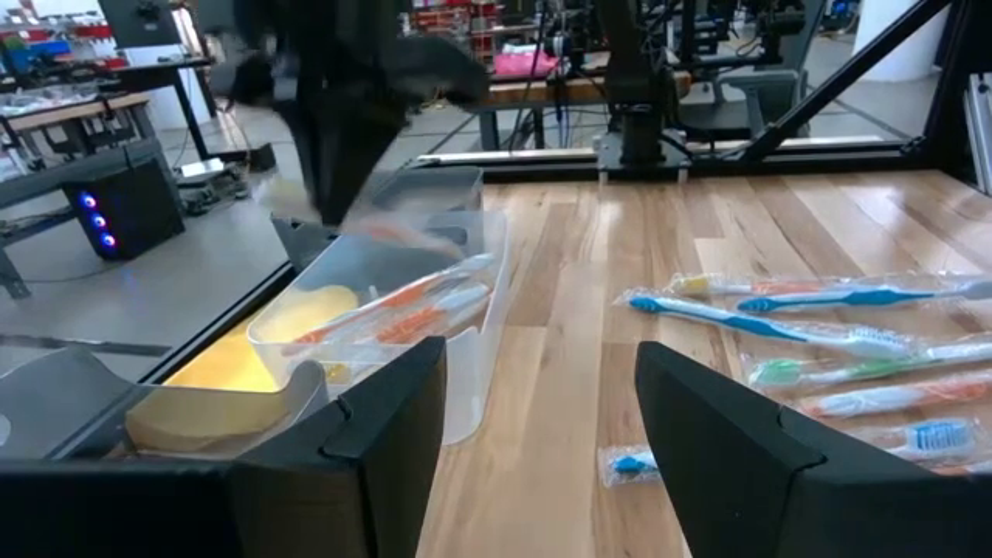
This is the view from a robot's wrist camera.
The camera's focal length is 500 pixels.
The sideways direction that takes the gripper toward the blue toothbrush at [873, 343] is right.
The correct sideways move for the gripper to avoid the green toothbrush at [783, 372] is to the left.
